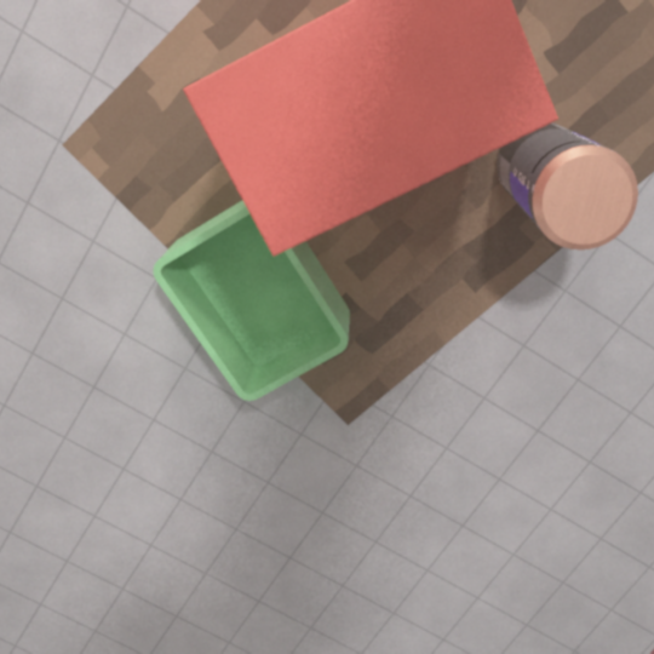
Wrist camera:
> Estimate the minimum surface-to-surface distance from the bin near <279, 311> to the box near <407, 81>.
1.0in
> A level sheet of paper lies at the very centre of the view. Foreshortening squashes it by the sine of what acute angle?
70°
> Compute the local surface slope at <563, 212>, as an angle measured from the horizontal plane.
0°
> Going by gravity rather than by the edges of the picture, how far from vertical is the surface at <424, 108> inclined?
90°
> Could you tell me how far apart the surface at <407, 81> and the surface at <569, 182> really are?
5.0in
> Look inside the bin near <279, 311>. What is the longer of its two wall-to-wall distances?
3.9in
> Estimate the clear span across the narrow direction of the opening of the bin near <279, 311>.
2.9in
